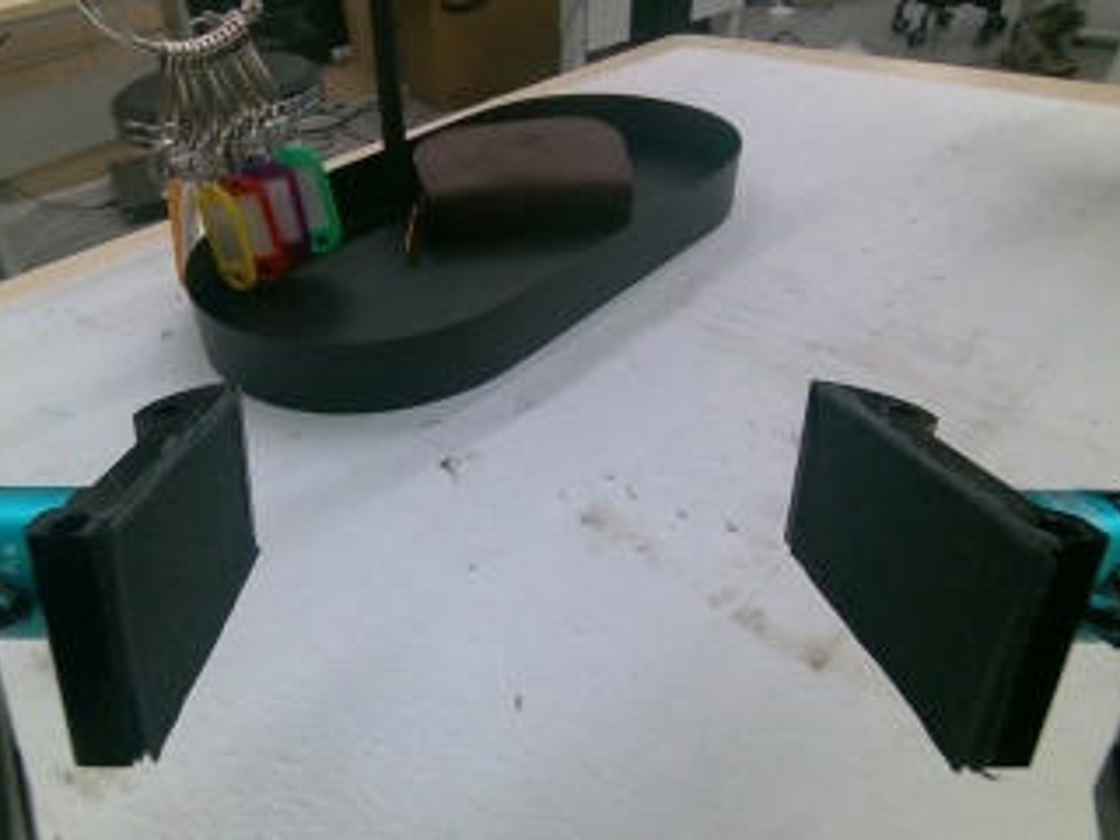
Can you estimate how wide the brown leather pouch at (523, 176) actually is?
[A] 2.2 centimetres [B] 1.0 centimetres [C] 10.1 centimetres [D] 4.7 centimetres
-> C
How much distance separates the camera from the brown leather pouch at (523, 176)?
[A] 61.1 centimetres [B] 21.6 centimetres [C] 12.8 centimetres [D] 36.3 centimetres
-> D
